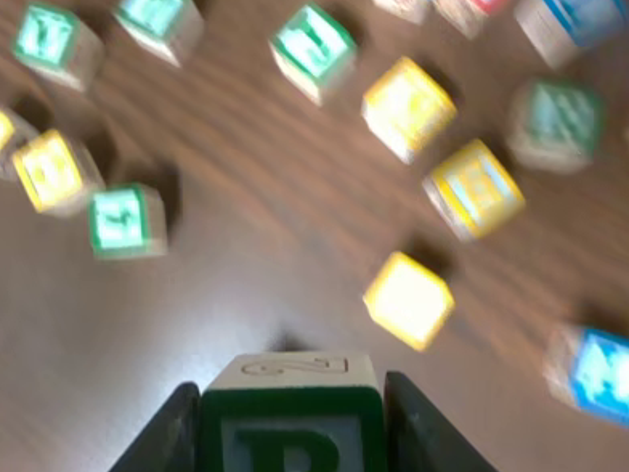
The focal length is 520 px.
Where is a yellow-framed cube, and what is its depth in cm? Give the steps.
Position in the image: (472, 190)
Endpoints: (449, 157), (496, 224)
Size in pixels = sqrt((496 - 449)^2 + (224 - 157)^2) = 82 px
True size ≈ 3.8 cm
Depth = focal length * true size / size in pixels = 520 * 3.8 / 82 = 24.1 cm
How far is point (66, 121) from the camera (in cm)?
30.3
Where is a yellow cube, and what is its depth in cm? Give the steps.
Position in the image: (408, 299)
Endpoints: (389, 330), (428, 271)
Size in pixels = sqrt((428 - 389)^2 + (330 - 271)^2) = 71 px
True size ≈ 3.3 cm
Depth = focal length * true size / size in pixels = 520 * 3.3 / 71 = 24.2 cm
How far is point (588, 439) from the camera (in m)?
0.260
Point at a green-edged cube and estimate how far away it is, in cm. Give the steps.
Position in the image: (294, 467)
Endpoints: (201, 436), (384, 436)
Size in pixels = 384 - 201 = 183 px
True size ≈ 2.8 cm
Depth = focal length * true size / size in pixels = 520 * 2.8 / 183 = 8.0 cm
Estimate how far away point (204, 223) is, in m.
0.290
